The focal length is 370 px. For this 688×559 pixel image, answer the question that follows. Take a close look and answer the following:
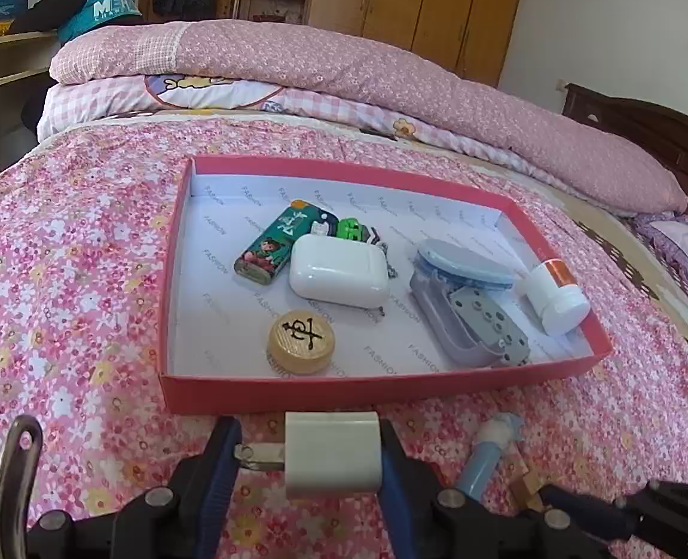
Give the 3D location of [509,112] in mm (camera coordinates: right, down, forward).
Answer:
(415, -424, 779)

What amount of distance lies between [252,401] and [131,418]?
5.3 centimetres

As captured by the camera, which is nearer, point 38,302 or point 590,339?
point 38,302

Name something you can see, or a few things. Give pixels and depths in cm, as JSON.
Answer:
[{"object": "red tray", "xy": [376, 388], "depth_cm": 14.5}, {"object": "white bottle", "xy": [556, 298], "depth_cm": 22.6}, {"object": "white earbud case", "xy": [340, 280], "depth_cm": 19.2}, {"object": "white USB charger plug", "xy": [334, 454], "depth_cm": 9.5}, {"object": "grey-blue case", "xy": [465, 295], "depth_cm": 23.4}, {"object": "lighter", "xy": [277, 247], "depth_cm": 20.6}]

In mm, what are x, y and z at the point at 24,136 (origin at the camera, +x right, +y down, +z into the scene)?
(-1469, -774, 1162)

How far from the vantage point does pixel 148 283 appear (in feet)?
0.589

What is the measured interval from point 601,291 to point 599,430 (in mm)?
214

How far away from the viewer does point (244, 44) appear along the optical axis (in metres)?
0.594

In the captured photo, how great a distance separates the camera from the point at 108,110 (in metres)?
0.562

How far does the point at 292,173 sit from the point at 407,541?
241mm

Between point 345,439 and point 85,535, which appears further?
point 345,439

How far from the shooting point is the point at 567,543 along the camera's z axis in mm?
53

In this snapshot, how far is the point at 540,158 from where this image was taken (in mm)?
805

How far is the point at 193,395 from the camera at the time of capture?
12.4 cm

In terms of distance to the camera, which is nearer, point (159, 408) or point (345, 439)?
point (345, 439)

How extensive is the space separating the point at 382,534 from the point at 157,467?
97 millimetres

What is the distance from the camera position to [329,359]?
6.57 inches

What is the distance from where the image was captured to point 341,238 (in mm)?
220
